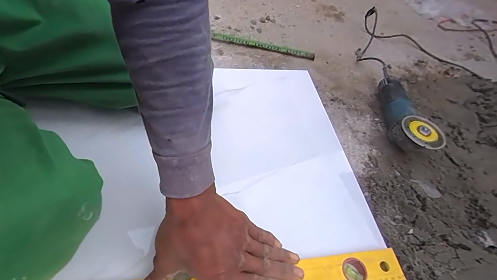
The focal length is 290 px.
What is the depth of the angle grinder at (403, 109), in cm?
75.6
